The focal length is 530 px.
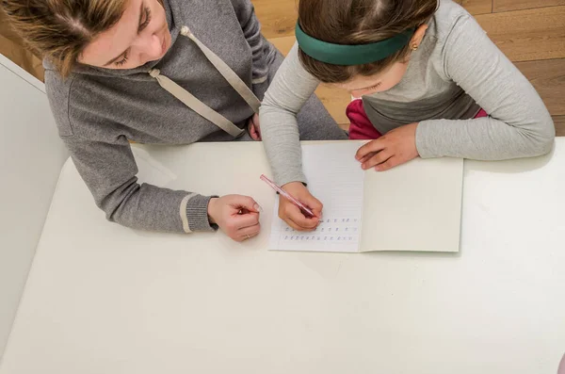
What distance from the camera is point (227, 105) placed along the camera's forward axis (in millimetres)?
1122

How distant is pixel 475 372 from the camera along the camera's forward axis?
681 millimetres

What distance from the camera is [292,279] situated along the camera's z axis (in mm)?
834

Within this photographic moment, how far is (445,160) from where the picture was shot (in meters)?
0.83

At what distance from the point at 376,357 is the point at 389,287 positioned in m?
0.10

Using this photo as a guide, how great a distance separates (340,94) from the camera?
1714mm

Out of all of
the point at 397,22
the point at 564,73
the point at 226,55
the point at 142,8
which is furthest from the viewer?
the point at 564,73

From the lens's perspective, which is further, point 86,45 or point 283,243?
point 283,243

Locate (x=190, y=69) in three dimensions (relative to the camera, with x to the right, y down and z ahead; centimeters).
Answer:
(-17, -22, 99)

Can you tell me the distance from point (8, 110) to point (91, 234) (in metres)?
0.48

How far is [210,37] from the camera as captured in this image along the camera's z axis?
1002 mm

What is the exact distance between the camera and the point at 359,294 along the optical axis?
2.58 feet

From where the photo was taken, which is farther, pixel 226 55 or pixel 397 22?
pixel 226 55

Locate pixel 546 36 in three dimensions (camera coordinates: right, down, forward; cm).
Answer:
(76, -44, 153)

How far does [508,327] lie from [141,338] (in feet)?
1.82

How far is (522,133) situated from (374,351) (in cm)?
37

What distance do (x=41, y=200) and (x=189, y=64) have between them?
1.95 ft

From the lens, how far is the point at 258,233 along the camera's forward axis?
899mm

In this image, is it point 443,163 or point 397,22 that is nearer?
point 397,22

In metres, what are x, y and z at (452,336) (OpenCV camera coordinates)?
(0.23, 0.20, 0.71)

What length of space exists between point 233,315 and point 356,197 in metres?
0.27

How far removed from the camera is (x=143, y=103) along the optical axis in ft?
3.23

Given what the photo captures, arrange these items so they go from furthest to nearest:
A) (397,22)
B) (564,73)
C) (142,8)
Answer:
(564,73), (142,8), (397,22)
